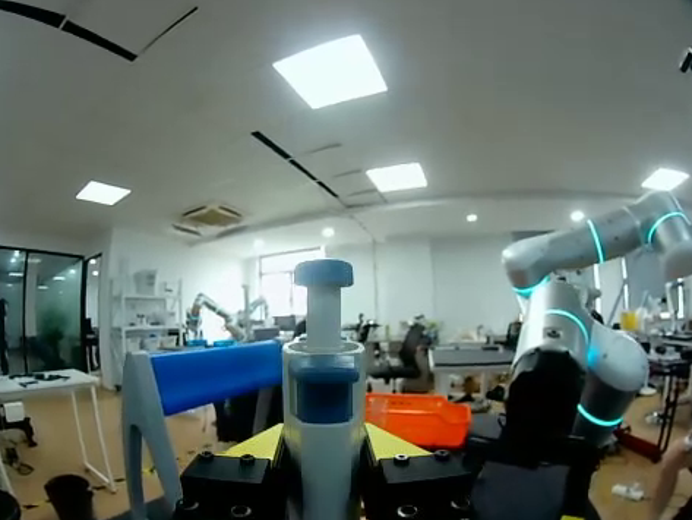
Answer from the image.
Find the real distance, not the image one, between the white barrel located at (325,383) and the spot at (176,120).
2.74 meters

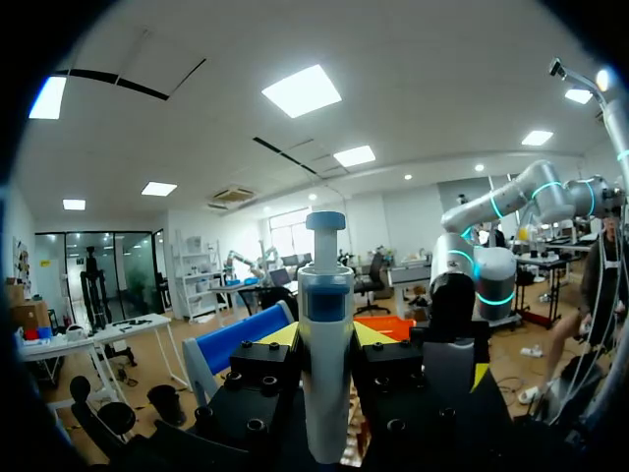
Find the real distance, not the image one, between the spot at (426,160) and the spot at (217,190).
4.14 meters

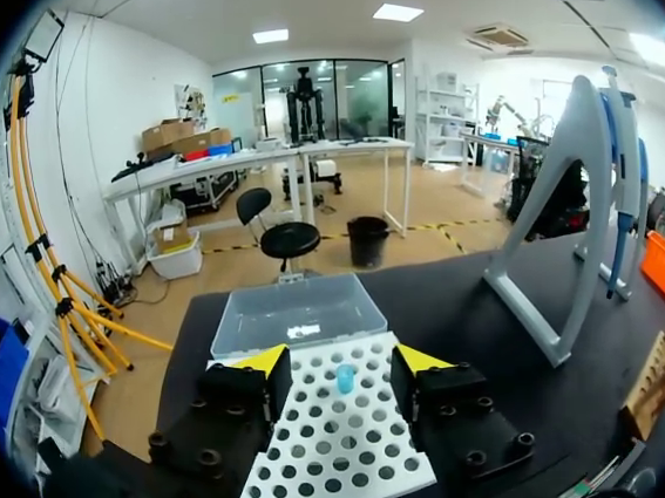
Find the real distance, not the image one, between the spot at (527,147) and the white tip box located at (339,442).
1.55 meters

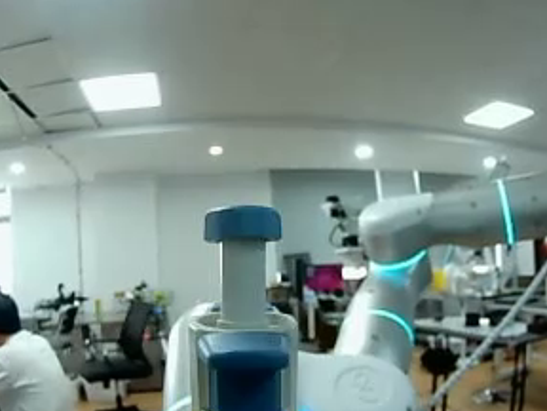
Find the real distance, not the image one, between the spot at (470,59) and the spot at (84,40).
2.77 meters

